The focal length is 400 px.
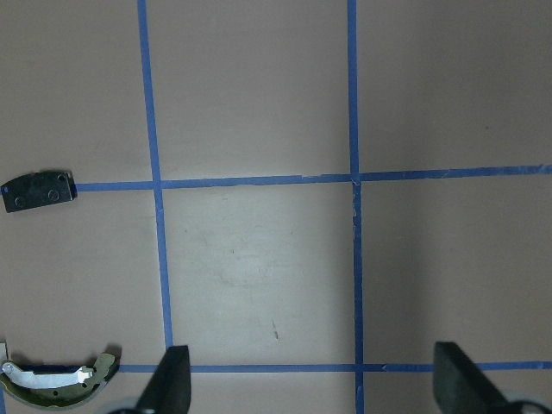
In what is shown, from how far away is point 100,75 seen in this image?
0.474m

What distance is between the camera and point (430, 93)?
1.489 ft

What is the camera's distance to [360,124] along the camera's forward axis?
1.519 feet

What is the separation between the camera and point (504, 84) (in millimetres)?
448

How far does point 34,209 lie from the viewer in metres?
0.501

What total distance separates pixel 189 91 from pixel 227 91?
0.148 ft

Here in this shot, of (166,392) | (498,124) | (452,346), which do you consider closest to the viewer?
(166,392)

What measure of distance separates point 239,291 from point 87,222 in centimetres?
20.8

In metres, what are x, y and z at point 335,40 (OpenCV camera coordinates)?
(0.064, -0.190, 0.453)

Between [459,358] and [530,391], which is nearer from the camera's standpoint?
[459,358]

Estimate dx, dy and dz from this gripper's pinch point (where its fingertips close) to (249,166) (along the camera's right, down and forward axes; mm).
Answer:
(-47, -107, 317)

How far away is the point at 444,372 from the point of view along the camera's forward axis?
135mm

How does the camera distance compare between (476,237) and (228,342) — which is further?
(228,342)

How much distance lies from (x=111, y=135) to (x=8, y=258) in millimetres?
212

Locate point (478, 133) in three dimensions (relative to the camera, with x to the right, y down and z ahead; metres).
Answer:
(0.228, -0.086, 0.456)

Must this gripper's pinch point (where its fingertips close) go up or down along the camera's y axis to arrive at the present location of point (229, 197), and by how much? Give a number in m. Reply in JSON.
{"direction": "up", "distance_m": 0.071}

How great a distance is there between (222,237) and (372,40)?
28.7cm

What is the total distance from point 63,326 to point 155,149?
263 mm

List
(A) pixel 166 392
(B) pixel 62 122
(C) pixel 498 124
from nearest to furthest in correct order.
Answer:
(A) pixel 166 392
(C) pixel 498 124
(B) pixel 62 122

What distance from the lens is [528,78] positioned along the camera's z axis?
44.5cm

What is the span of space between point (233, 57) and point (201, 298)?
0.966 ft

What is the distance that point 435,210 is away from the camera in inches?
18.53

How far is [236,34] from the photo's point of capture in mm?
458

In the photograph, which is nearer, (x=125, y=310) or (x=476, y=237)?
(x=476, y=237)

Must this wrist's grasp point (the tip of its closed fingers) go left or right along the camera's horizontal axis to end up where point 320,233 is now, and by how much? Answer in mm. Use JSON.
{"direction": "right", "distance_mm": 38}

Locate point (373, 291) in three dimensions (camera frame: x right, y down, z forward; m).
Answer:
(0.117, 0.102, 0.488)

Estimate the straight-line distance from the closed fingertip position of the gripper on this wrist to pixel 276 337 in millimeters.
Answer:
359
